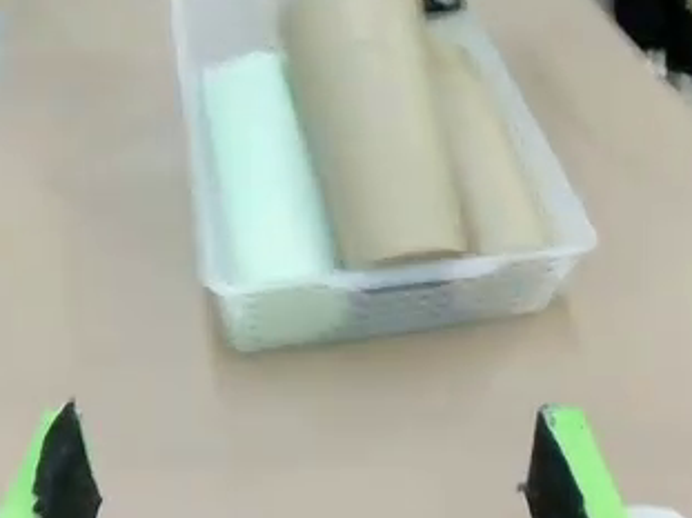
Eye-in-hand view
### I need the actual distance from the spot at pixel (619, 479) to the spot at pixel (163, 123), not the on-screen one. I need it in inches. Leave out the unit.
16.2

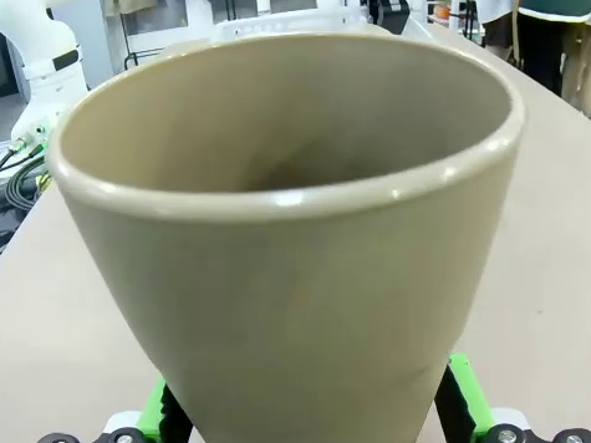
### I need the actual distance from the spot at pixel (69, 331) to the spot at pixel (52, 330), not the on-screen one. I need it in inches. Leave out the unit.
0.5

